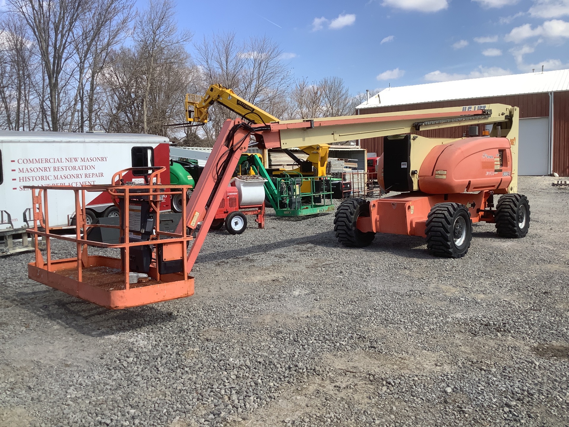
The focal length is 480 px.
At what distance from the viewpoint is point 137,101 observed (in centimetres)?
2722

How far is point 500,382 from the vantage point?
4.09 metres

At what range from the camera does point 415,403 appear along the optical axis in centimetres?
375

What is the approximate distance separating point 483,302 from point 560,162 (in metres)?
27.1

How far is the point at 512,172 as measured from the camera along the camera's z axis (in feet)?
37.2

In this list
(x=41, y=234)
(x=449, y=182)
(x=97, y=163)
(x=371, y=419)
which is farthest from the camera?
(x=97, y=163)

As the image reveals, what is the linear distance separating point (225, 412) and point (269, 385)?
0.52 meters

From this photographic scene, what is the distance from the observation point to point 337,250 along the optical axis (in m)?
10.0

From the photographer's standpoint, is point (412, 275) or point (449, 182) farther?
point (449, 182)

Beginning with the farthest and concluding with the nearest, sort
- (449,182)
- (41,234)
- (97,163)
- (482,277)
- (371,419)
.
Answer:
(97,163) → (449,182) → (482,277) → (41,234) → (371,419)

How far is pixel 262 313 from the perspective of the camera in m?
6.00

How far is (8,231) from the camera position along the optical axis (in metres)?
10.1

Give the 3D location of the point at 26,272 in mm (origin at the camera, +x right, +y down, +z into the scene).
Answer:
(-4497, 1037, 8398)

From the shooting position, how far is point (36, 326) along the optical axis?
562 centimetres

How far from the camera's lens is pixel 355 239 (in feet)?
33.0

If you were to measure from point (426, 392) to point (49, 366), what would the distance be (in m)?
3.40

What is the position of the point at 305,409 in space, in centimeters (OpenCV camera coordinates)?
(16, 150, 370)

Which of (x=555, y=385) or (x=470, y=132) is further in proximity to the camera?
(x=470, y=132)

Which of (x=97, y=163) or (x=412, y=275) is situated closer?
(x=412, y=275)

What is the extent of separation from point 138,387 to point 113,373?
0.41 metres

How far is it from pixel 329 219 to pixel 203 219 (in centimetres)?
882

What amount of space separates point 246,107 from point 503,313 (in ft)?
34.8

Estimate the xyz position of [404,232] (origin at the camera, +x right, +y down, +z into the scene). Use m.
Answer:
(2.35, 0.37, 9.41)
